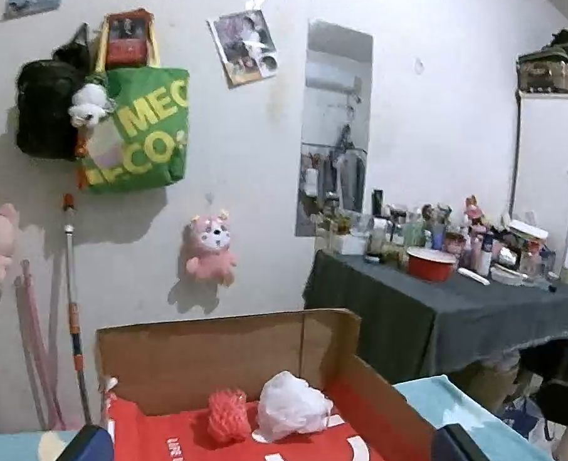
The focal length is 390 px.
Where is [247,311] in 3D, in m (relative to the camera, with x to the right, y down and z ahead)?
(-0.137, 0.306, 1.430)

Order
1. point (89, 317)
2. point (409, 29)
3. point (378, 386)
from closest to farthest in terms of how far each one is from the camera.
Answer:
point (378, 386) < point (89, 317) < point (409, 29)

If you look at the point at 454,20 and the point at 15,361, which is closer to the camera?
the point at 15,361

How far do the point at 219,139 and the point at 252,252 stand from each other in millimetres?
428

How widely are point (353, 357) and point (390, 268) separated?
82.5 cm

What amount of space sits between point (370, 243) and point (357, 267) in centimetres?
21.6

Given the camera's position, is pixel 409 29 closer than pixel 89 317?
No

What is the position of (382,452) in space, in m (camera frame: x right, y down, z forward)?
(0.128, 0.271, 0.411)

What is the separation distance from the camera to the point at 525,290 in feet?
3.92

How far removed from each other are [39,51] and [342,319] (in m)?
1.25

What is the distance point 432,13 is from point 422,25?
0.12 m

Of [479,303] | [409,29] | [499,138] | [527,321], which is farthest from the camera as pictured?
[499,138]

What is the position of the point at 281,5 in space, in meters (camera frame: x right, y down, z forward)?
(-0.001, -0.869, 1.290)

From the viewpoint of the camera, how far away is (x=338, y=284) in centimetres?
132.6

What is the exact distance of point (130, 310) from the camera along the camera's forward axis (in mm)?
1256

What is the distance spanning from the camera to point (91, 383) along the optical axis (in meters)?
1.21

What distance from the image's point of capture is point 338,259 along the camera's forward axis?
1.36 metres

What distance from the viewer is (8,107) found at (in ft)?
3.25

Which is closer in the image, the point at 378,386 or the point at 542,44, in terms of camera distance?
the point at 378,386

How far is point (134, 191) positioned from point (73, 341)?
49.2cm

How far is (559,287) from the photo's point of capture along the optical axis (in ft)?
4.37

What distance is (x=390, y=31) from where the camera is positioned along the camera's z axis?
1.48m

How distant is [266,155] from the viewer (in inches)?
53.64
